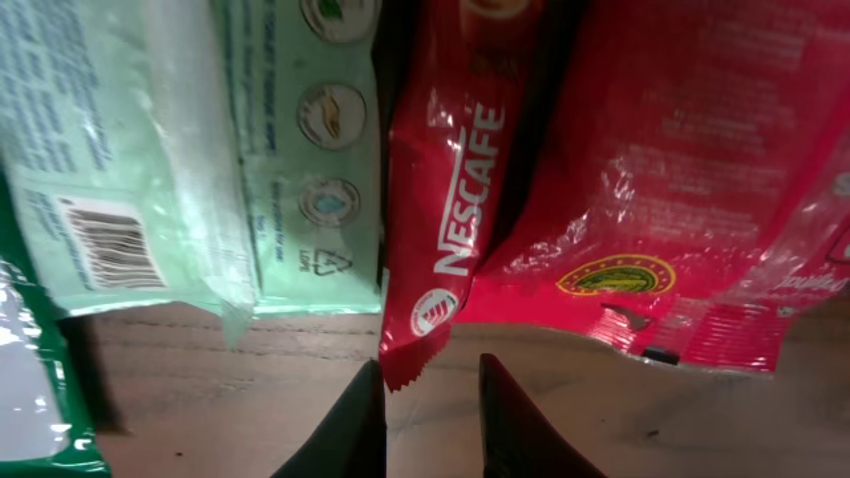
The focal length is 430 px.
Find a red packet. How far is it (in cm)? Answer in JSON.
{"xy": [461, 94], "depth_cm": 9.1}
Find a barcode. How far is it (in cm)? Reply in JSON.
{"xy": [110, 233], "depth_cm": 9.0}
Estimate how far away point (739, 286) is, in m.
0.110
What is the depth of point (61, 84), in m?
0.072
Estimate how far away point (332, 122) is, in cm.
8.0
